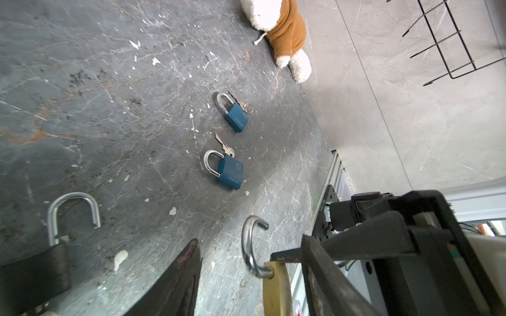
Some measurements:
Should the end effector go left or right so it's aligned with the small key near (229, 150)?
left
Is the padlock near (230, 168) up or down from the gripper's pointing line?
down
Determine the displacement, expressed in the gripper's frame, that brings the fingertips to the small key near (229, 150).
3.2cm left, 3.2cm down and 17.5cm forward
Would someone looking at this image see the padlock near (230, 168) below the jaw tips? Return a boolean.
false
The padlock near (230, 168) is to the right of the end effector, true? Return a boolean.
false
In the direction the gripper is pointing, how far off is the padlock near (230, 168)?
14.2cm
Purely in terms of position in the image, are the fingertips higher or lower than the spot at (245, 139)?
lower
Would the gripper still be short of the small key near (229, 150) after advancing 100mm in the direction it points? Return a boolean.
true
